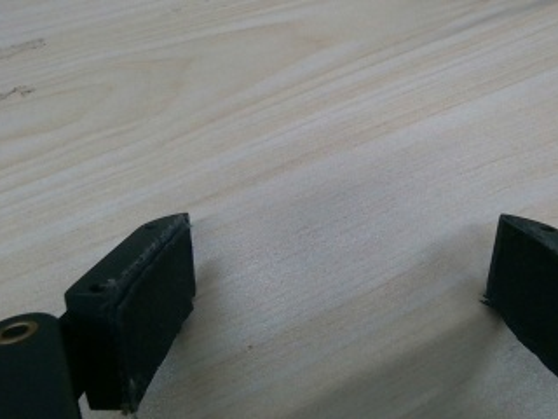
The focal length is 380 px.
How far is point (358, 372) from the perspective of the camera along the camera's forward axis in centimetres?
11.6

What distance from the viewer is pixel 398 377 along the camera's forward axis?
4.48 inches

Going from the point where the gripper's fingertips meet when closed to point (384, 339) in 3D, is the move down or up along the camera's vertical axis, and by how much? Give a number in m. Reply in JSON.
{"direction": "down", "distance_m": 0.034}

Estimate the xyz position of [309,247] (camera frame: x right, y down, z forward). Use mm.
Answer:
(11, 13, 135)

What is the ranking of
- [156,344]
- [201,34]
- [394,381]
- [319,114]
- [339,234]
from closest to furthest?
[156,344] < [394,381] < [339,234] < [319,114] < [201,34]

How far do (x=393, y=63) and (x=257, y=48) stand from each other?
65mm

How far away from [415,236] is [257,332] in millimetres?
64

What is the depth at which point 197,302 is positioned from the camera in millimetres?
131

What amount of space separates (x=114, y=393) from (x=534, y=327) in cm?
9.1

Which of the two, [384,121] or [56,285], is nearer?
[56,285]

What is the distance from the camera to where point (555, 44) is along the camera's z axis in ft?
0.56

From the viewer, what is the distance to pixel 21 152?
16.5 cm

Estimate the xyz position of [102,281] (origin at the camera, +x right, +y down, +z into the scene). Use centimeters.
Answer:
(-3.2, 1.3, 7.2)

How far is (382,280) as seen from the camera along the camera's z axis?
0.418 ft

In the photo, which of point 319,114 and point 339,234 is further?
point 319,114

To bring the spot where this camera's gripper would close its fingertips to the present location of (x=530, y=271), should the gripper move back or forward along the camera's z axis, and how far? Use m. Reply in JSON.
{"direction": "back", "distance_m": 0.030}

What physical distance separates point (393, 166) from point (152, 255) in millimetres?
100

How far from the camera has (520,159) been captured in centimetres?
14.3

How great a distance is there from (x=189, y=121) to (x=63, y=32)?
0.306 feet

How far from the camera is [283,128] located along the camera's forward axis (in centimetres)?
16.0

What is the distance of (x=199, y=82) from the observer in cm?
17.5

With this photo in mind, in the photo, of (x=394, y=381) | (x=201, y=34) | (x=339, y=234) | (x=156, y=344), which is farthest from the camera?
(x=201, y=34)

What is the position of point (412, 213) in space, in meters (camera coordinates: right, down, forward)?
(0.050, 0.002, 0.137)

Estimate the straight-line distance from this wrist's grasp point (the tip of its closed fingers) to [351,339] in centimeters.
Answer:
3.5

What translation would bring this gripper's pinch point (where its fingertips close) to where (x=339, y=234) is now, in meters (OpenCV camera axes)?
(0.003, 0.002, 0.024)

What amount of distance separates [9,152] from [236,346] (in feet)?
0.41

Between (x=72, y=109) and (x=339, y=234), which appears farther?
(x=72, y=109)
